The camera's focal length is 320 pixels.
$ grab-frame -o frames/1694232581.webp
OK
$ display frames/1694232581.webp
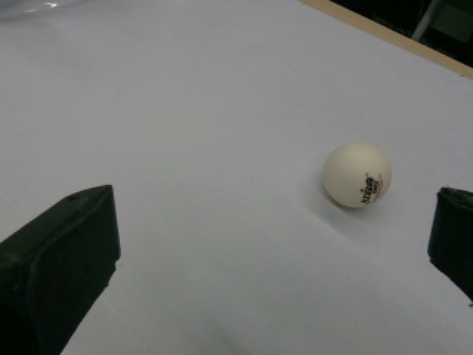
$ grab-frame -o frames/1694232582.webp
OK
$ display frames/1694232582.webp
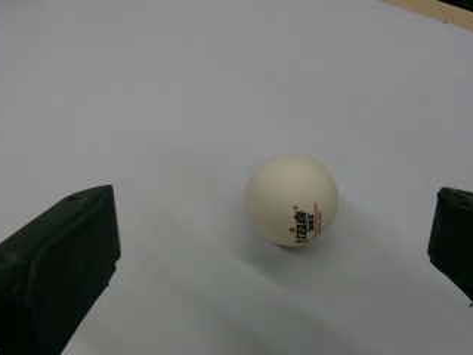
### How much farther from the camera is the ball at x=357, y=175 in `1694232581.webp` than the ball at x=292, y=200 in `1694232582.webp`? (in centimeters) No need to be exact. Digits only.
6

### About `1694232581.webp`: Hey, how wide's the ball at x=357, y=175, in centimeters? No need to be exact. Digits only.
4

